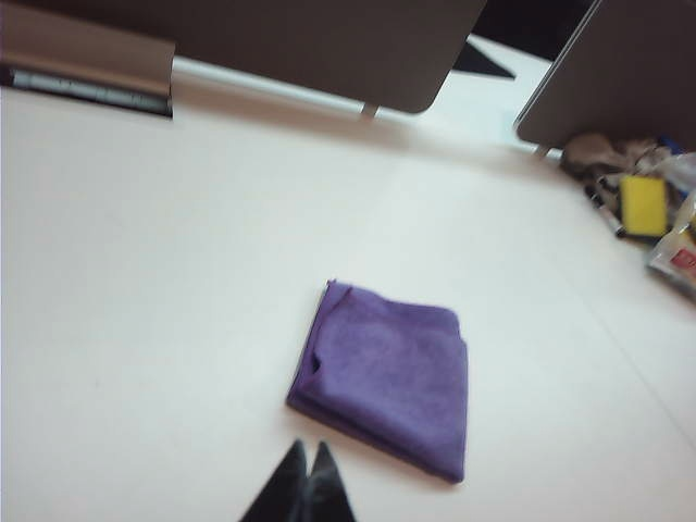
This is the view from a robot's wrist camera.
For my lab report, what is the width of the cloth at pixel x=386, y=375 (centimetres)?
It's about 14.7 cm across.

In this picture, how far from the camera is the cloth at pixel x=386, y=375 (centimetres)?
It's 42.6 cm away.

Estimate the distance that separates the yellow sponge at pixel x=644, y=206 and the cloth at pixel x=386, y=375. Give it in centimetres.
~67.6 cm

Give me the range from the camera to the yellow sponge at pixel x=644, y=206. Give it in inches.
That's 34.1 in.

